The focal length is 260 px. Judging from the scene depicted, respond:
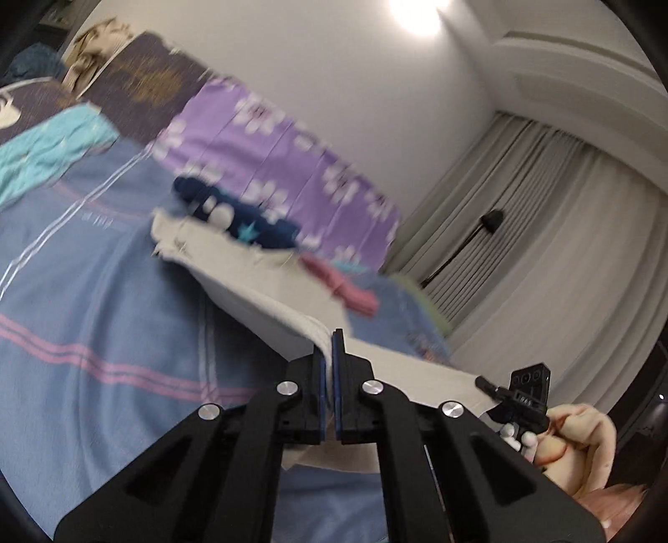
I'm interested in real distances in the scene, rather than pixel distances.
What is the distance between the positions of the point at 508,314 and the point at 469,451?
4.742 feet

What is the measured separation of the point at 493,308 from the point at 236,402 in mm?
1416

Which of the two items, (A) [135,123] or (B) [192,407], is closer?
(B) [192,407]

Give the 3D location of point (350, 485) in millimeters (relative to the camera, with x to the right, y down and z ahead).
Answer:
(21, 239, 216)

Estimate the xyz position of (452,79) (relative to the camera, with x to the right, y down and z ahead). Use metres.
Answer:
(0.870, -1.383, 1.313)

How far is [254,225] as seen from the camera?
58.9 cm

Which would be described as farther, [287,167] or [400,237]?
[400,237]

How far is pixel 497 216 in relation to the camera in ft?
3.952

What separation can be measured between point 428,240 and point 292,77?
1.371m

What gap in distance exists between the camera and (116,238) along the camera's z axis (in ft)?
0.915

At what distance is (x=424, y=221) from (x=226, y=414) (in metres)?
1.936

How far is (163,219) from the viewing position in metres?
0.392

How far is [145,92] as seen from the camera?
0.651m

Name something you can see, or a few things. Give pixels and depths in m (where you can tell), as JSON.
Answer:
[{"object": "teal cloth", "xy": [50, 155]}, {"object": "small pale beige garment", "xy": [251, 276], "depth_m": 0.493}, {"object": "blue striped bedspread", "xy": [84, 293]}, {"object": "purple flowered pillow", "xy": [284, 159], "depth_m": 1.124}]

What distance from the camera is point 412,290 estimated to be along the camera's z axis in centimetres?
148.1

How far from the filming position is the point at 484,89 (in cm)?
141.8

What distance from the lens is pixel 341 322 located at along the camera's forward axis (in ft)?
1.914

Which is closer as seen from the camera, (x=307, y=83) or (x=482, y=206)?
(x=307, y=83)
